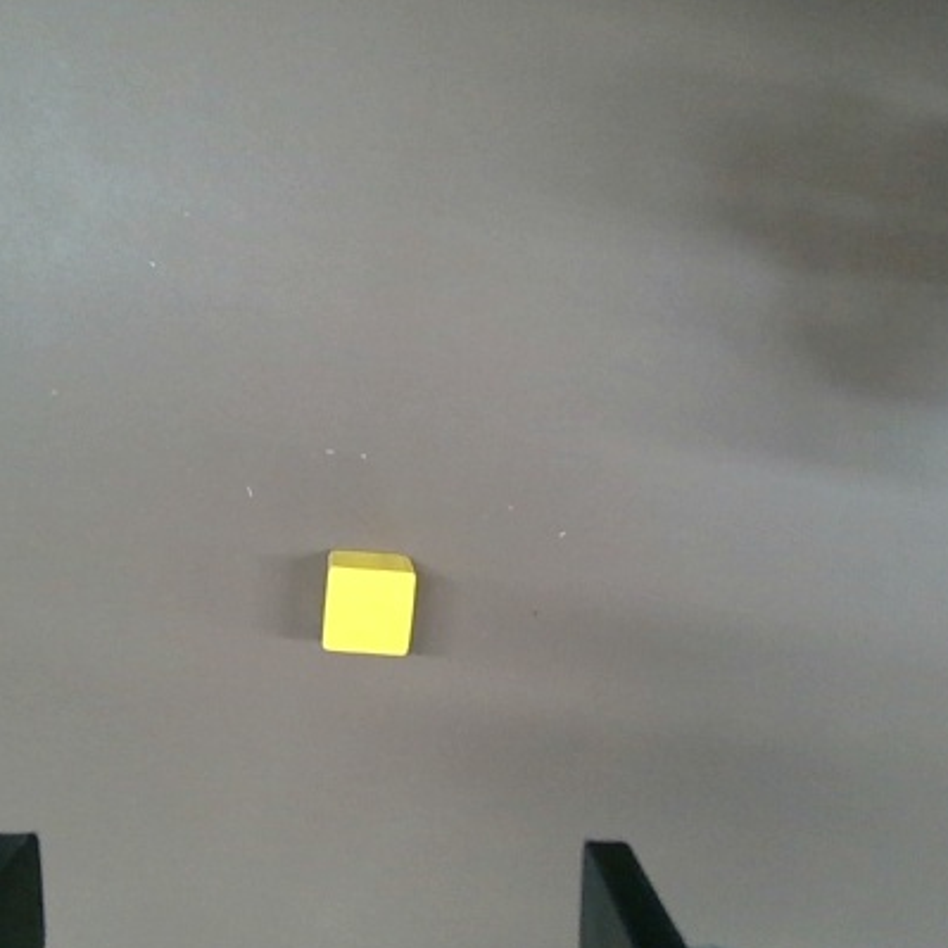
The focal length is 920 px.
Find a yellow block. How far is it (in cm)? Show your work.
Location: (371, 585)
Edge pixels: (327, 600), (413, 606)
Size in pixels = √((413 − 327)² + (606 − 600)²) = 86 px
Physical size ≈ 4.8 cm
Distance = focal length × physical size ÷ size in pixels = 920 × 4.8 ÷ 86 = 51.3 cm
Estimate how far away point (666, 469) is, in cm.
56.1
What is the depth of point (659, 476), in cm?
56.1
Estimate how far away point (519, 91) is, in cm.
52.0
